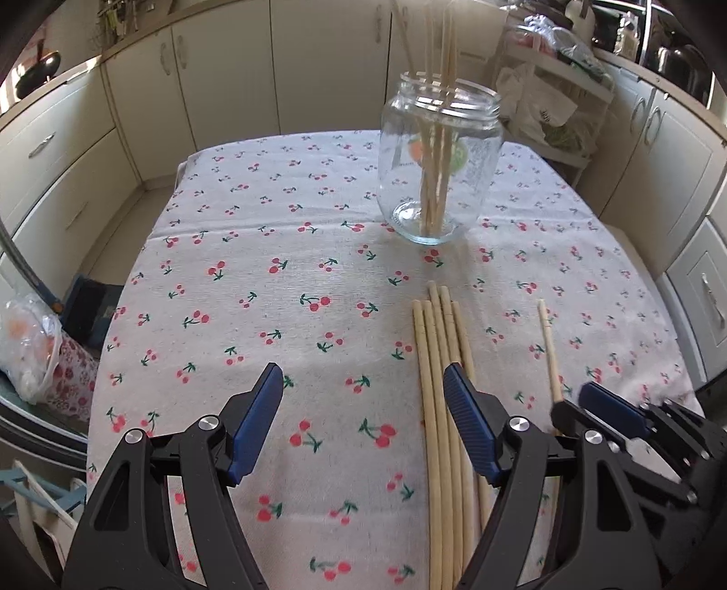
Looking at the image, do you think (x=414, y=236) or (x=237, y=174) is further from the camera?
(x=237, y=174)

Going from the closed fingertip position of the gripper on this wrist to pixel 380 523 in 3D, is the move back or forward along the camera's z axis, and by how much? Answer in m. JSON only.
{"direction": "back", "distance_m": 0.032}

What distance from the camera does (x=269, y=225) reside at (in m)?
0.21

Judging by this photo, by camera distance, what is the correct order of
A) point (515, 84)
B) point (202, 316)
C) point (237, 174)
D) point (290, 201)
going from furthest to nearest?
point (515, 84) > point (237, 174) > point (290, 201) > point (202, 316)

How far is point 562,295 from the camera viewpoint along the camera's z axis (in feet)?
0.61

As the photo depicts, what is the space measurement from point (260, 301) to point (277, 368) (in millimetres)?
71

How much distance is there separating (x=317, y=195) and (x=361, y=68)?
30.30 inches

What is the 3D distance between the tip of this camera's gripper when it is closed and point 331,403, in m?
0.03

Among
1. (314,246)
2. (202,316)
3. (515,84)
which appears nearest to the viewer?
(202,316)

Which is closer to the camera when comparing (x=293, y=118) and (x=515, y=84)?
(x=515, y=84)

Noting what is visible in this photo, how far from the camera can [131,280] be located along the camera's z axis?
17.4 cm

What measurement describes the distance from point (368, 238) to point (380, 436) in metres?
0.14

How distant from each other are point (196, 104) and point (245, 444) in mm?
1138

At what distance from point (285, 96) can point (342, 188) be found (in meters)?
0.80

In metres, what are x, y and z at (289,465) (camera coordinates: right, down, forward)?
(-0.035, 0.083, 0.115)

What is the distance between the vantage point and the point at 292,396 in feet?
0.45

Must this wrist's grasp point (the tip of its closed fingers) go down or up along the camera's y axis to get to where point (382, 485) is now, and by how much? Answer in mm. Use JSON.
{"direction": "down", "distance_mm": 57}

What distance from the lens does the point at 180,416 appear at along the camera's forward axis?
0.12 metres

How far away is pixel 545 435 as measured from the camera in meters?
0.06

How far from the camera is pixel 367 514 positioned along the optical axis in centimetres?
10.1

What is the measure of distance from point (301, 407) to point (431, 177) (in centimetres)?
15.8

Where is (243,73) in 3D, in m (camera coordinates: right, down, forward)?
(-0.395, -0.745, 0.655)

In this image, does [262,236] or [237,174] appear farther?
[237,174]

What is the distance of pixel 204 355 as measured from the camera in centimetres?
14.6

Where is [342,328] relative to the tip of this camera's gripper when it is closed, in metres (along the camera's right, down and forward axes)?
(-0.011, -0.015, 0.034)

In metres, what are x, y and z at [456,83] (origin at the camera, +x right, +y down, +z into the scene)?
(0.066, -0.147, 0.145)

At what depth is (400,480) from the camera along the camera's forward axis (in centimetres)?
11.3
